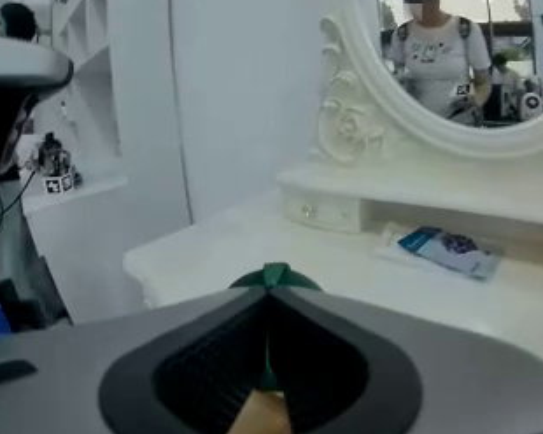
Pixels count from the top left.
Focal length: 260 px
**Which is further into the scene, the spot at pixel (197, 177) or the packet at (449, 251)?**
That would be the spot at pixel (197, 177).

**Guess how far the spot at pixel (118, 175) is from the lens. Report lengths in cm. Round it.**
96 cm, roughly.

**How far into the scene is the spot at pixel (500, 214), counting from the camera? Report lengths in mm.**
310 mm or so.

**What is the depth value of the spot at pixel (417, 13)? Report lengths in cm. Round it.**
Approximately 36 cm.

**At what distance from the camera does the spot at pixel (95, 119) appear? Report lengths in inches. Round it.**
49 in.

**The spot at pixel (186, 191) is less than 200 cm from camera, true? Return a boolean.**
true

